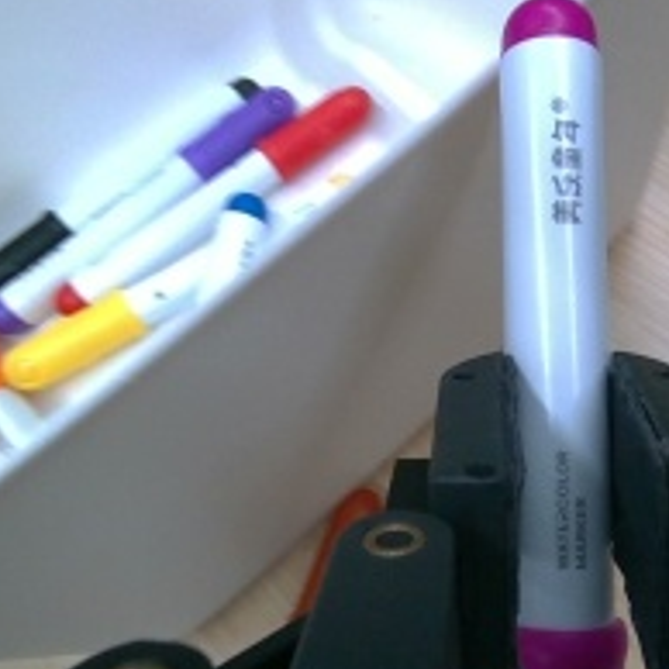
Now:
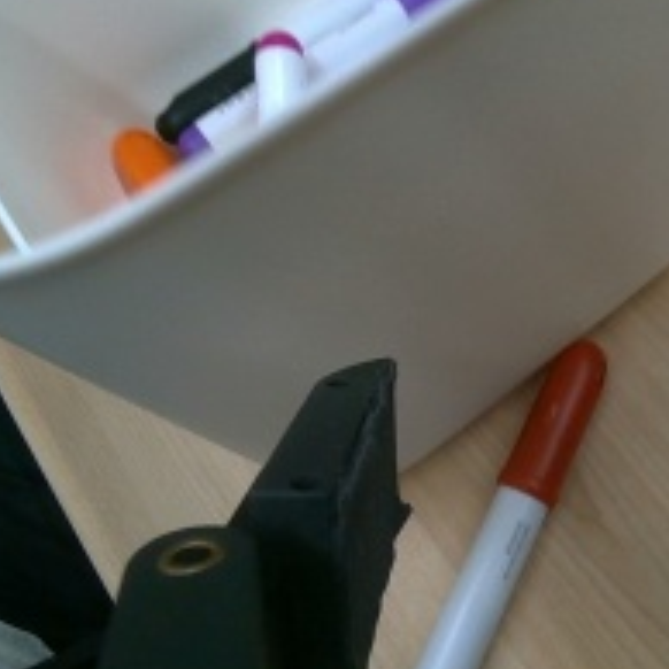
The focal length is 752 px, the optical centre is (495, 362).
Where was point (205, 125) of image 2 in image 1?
[6, 295]
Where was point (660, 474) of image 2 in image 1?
hidden
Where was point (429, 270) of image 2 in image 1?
[145, 525]
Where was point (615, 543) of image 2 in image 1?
hidden
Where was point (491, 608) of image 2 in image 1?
out of view
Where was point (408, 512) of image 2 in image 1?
hidden
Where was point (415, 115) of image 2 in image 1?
[67, 474]
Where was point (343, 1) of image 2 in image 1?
[137, 164]
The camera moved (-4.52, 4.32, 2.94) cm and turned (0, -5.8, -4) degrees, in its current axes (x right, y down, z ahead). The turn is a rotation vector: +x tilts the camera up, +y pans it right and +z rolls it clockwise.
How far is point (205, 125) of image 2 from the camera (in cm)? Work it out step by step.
In image 1: (6, 295)
Lens distortion: small
Without the rotation = (6, 295) rotated by (0, 5.8, 4) degrees = (113, 269)
Parallax in y = 269 - 125 = 144 px
Pixels from centre = 269 - 362 = -93 px
Depth = (focal length · move down - pixels from centre · move ahead) / parallax = (752 · 4.32 - (-93) · 2.94) / 144 = (3248.64 - (-273.42)) / 144 = 3522.06 / 144 = 24.5 cm
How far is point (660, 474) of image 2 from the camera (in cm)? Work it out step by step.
In image 1: hidden, so can't triangulate
Estimated depth ≈ 20.7 cm
